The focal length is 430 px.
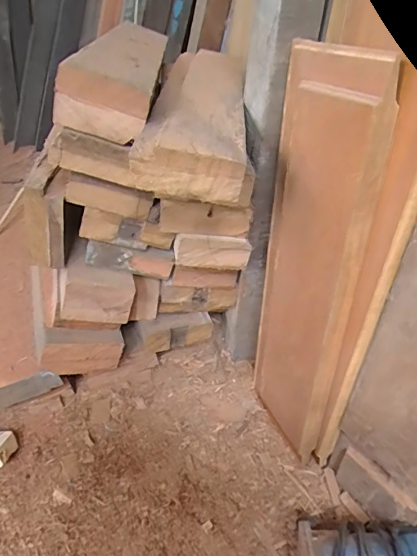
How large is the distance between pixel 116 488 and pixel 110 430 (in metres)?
0.11

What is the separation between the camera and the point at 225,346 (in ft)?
3.03

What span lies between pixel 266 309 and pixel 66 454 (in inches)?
17.49

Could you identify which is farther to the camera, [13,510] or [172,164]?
[13,510]

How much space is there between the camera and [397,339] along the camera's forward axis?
517 mm

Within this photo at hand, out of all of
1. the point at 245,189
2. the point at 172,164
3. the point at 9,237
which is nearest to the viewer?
the point at 172,164

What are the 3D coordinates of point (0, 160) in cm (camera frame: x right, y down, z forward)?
(-82.9, -47.0, 170.8)

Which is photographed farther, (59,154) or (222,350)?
(222,350)

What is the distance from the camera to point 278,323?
68.5 centimetres

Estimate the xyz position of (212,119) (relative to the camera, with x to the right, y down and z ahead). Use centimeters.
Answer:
(0.6, -21.1, 57.2)

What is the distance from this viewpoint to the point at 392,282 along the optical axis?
497mm

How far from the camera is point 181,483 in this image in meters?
0.71

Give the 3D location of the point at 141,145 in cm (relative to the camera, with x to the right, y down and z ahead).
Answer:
(-7.7, -15.3, 49.4)

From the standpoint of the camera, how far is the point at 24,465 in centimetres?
75.5

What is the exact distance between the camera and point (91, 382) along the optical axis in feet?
2.84

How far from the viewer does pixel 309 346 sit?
596 millimetres

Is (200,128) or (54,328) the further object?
(54,328)

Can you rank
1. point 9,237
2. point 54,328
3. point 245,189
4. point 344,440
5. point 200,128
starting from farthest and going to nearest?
point 9,237
point 54,328
point 344,440
point 245,189
point 200,128

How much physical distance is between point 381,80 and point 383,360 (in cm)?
32.9

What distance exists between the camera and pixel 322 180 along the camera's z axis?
1.650 feet

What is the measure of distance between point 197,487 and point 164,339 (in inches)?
10.35

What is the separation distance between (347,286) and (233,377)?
40.3 cm

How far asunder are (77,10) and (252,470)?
228.6 cm
